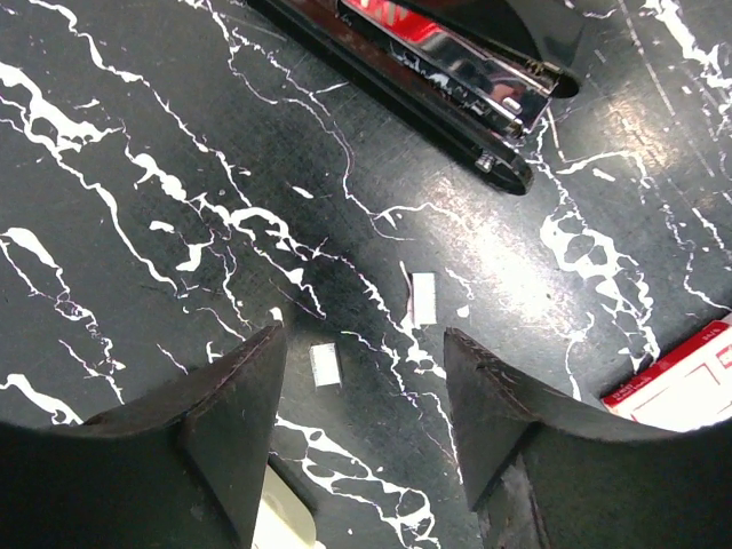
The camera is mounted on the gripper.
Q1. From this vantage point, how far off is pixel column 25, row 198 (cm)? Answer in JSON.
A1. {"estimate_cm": 20.8}

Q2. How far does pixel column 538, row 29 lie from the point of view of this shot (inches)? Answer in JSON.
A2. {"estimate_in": 6.8}

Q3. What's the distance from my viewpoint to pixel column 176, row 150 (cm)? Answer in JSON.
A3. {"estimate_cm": 20.5}

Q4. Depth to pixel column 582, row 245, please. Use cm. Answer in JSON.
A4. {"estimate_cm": 21.2}

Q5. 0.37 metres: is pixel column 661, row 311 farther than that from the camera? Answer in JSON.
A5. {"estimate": false}

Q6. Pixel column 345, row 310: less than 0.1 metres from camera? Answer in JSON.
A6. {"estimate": false}

